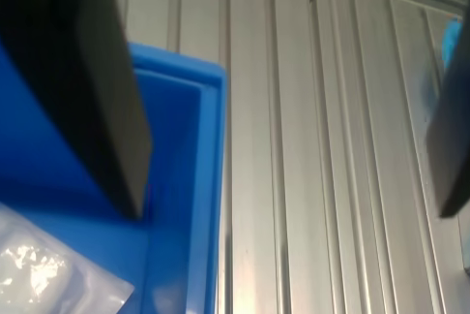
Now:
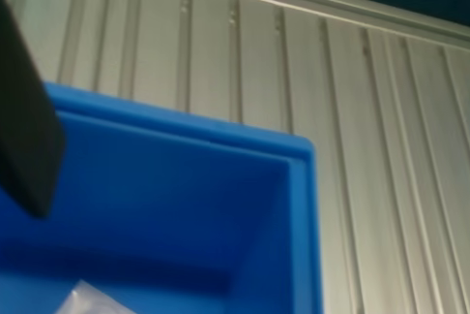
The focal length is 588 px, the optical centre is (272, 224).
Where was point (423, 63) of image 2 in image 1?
[366, 11]
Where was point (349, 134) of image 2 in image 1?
[286, 76]
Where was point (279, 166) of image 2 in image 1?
[192, 91]
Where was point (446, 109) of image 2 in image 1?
[386, 57]
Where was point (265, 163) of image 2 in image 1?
[174, 87]
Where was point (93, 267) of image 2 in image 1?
[13, 192]
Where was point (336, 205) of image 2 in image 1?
[267, 145]
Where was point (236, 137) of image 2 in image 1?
[143, 58]
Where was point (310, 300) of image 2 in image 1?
[206, 217]
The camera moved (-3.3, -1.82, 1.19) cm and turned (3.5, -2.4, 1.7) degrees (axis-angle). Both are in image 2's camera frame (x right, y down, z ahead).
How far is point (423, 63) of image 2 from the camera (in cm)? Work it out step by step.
In image 1: (366, 11)
Lens distortion: small
With the camera's turn undone = (366, 11) rotated by (-3.5, 2.4, -1.7) degrees = (384, 46)
Shift in x = 384 - 423 = -39 px
Pixels from centre = 384 - 272 = 112 px
Depth = (focal length · move right - pixels from centre · move ahead) / shift = (588 · (-3.3) - 112 · 1.19) / (-39) = (-1940.4 - 133.28) / (-39) = -2073.68 / (-39) = 53.2 cm
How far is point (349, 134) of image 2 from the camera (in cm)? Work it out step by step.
In image 1: (286, 76)
Lens distortion: small
With the camera's turn undone = (286, 76) rotated by (-3.5, 2.4, -1.7) degrees = (307, 113)
Shift in x = 307 - 349 = -42 px
Pixels from centre = 307 - 272 = 35 px
Depth = (focal length · move right - pixels from centre · move ahead) / shift = (588 · (-3.3) - 35 · 1.19) / (-42) = (-1940.4 - 41.65) / (-42) = -1982.05 / (-42) = 47.2 cm
